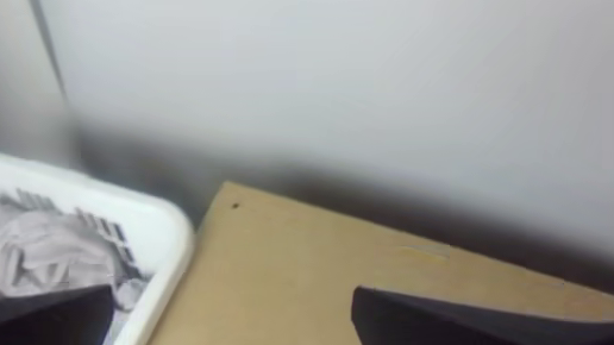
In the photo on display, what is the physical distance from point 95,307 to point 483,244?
573 mm

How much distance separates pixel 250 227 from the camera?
410 millimetres

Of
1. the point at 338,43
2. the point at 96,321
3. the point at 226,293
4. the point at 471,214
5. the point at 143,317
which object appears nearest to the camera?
the point at 96,321

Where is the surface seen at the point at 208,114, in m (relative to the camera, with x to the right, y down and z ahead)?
(-0.137, -0.082, 0.563)

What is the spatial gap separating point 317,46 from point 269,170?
0.224 metres

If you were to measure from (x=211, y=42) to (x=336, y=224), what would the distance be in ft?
0.862

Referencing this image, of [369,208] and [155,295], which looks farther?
[369,208]

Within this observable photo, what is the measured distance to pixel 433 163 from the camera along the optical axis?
0.495m

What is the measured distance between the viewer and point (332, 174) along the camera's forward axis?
565mm

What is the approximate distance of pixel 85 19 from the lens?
0.499 meters

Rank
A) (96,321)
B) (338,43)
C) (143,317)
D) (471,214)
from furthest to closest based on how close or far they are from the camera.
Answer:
(471,214), (338,43), (143,317), (96,321)

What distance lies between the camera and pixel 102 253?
447mm

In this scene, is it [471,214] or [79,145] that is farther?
[79,145]

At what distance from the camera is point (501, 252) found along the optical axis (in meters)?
0.557

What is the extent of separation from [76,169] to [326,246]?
0.671 m

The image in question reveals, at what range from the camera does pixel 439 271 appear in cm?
39.3

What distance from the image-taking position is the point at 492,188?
0.488 metres

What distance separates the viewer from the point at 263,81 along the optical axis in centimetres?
49.5

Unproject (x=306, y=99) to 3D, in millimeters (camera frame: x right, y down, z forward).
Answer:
(1, -88, 494)

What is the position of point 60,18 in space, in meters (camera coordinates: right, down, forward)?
(-0.362, -0.243, 0.509)

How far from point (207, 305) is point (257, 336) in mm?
54

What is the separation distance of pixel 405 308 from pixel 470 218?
1.620 feet
